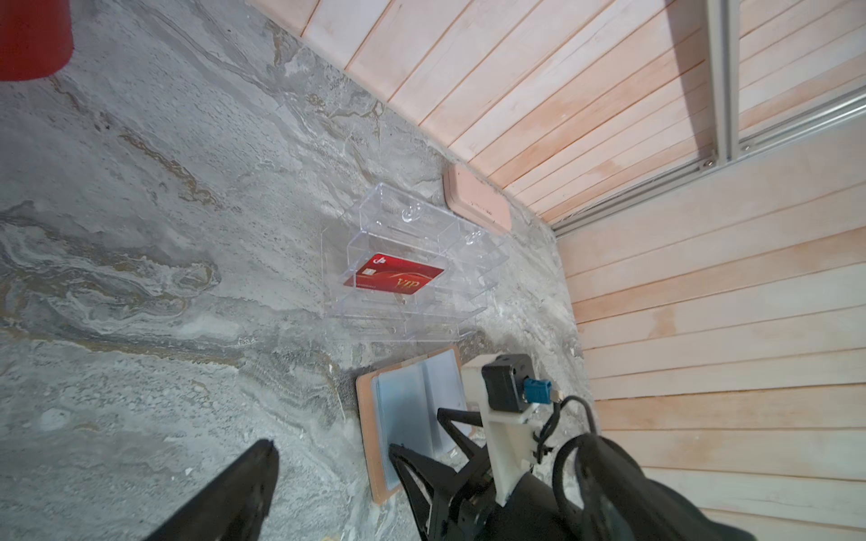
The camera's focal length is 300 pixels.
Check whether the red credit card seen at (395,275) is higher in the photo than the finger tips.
Yes.

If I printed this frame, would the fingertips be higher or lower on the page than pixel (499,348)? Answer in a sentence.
The fingertips are lower in the frame.

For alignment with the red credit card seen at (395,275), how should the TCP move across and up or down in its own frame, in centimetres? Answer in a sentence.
The in-plane displacement from the gripper axis to the red credit card seen at (395,275) amounts to 2.7 cm to the left and 3.7 cm down.

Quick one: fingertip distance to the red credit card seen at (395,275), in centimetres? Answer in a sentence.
Distance from the claw tips to the red credit card seen at (395,275) is estimated at 19.4 cm.

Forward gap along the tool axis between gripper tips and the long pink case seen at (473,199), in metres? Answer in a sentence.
Measured along the approach axis, the fingertips are short of the long pink case seen at (473,199) by 0.419 m.

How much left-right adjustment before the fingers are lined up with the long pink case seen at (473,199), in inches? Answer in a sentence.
Measured sideways from the fingers, the position of the long pink case seen at (473,199) is 3.1 in to the right.

